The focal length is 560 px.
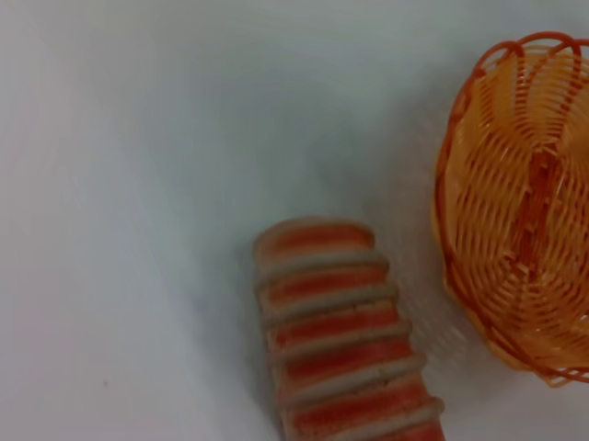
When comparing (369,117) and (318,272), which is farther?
(369,117)

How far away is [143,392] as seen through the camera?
22.0cm

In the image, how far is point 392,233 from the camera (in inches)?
10.83

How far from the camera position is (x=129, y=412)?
21.6 centimetres

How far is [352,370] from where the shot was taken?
20.5 cm

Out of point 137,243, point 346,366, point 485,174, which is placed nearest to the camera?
point 346,366

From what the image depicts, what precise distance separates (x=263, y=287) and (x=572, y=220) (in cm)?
16.6

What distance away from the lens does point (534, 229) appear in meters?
0.28

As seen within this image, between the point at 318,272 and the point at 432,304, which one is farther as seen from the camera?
the point at 432,304

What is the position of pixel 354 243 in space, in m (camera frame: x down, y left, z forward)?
(0.008, -0.027, 0.229)

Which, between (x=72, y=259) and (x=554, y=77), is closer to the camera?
(x=72, y=259)

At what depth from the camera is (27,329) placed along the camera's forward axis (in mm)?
219

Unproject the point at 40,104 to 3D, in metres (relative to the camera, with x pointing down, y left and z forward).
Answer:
(-0.054, 0.113, 0.257)

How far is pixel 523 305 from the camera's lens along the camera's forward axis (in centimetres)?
26.4

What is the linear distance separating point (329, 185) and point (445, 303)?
0.260 feet

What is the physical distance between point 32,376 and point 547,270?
0.760 feet

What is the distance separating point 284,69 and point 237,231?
3.85 inches

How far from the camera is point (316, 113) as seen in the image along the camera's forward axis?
29.2cm

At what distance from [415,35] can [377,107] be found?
6.1cm

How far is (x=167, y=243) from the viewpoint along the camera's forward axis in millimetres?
246

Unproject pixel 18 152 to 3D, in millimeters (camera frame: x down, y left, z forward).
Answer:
(-31, 117, 246)

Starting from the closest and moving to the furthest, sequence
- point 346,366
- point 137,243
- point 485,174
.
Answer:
point 346,366 → point 137,243 → point 485,174

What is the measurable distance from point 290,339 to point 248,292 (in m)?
0.04
